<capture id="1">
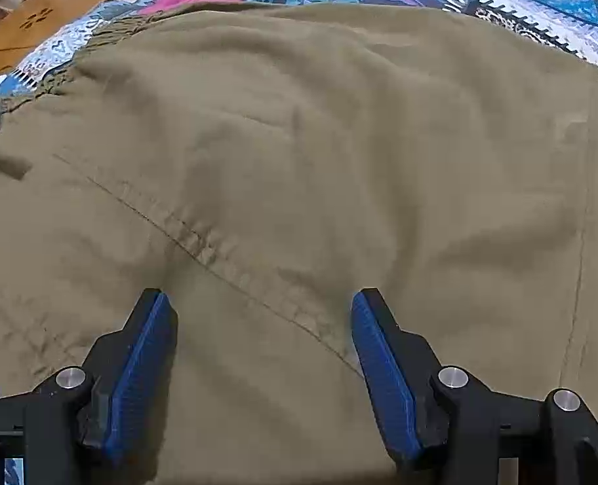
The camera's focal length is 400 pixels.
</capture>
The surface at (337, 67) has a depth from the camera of 17.5 cm.
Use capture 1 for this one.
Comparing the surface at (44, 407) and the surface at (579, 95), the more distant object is the surface at (579, 95).
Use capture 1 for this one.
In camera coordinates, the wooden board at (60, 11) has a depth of 56.4 cm.
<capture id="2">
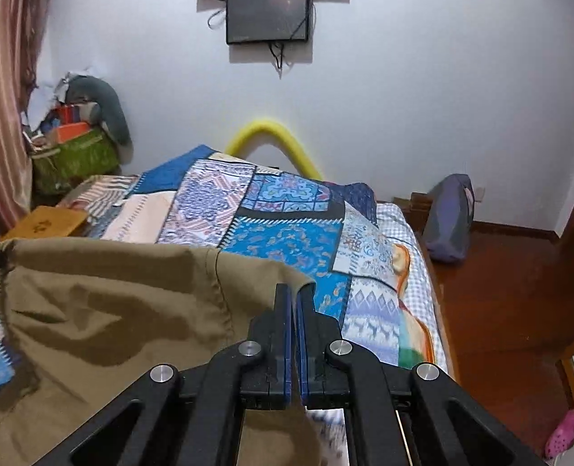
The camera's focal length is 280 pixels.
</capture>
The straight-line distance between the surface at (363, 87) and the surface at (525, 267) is 141.2 cm.
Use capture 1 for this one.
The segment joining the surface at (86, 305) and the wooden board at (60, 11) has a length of 73.6 cm.
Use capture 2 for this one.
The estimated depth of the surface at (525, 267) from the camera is 120.5 cm.
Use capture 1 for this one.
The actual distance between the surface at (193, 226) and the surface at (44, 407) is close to 8.1 cm.
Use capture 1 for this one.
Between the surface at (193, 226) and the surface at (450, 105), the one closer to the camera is the surface at (193, 226).
